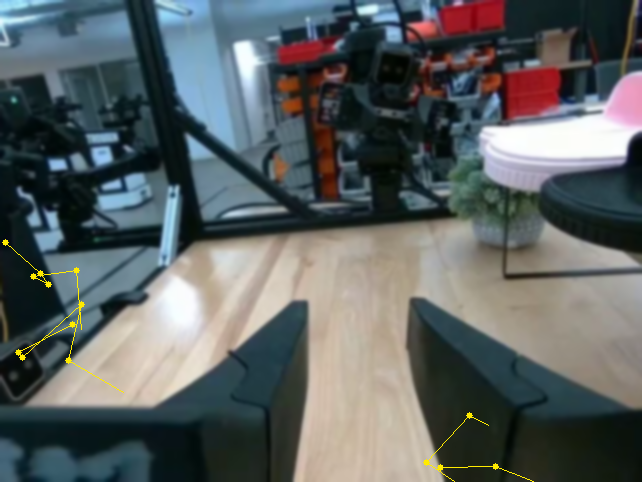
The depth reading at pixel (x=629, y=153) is 25 cm.
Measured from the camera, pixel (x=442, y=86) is 210 cm away.
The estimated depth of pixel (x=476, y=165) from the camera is 56 cm.
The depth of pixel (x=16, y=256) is 210 cm.
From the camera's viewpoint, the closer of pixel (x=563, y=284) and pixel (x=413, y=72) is pixel (x=563, y=284).
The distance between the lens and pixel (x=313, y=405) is 35 cm.
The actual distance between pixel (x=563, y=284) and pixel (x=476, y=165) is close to 18 cm.
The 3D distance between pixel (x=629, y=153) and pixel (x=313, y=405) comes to 28 cm.
